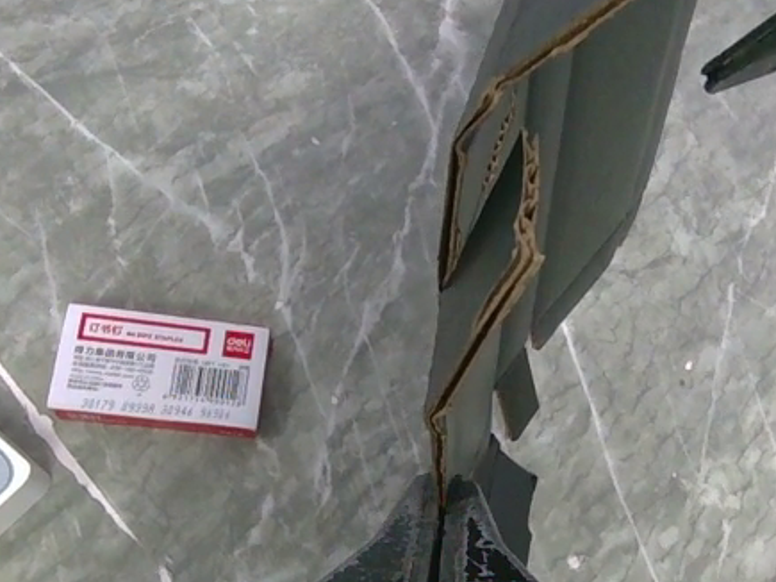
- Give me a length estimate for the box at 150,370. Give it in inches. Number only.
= 3
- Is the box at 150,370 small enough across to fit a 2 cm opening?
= No.
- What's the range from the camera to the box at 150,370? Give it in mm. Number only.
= 264
